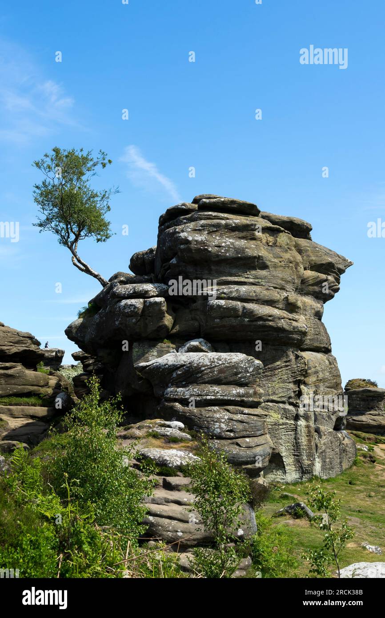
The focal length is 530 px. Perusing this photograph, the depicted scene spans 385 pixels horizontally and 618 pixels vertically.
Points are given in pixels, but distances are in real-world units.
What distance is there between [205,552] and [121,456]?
4696 millimetres

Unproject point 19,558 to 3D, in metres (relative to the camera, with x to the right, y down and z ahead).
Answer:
(-3.83, 5.53, 11.73)

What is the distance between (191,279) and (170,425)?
14.7 metres

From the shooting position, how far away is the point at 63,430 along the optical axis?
34.1 metres

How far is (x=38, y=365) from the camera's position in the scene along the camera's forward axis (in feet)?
168

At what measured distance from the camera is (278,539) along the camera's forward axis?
73.9 ft

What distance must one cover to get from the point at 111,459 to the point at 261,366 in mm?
17761

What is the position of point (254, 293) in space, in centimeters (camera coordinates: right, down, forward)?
(462, -118, 3950)

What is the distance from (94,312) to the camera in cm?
4872

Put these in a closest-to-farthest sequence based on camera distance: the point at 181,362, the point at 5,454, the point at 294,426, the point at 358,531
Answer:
the point at 5,454 < the point at 358,531 < the point at 181,362 < the point at 294,426

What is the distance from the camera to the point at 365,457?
4706 centimetres

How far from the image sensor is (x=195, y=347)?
3741 cm

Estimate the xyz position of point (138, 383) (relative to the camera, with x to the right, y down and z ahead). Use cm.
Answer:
(-393, 542, 3856)

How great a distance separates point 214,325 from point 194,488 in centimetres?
2145

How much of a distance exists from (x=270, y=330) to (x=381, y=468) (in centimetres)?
1663

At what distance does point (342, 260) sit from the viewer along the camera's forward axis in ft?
173

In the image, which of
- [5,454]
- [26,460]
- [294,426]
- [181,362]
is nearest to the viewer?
[26,460]

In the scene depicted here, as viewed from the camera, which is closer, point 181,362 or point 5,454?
point 5,454

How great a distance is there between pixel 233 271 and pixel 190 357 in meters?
10.3

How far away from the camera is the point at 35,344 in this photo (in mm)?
48750

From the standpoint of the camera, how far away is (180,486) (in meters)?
22.1

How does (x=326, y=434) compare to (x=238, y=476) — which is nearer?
(x=238, y=476)

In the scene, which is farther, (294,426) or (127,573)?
(294,426)
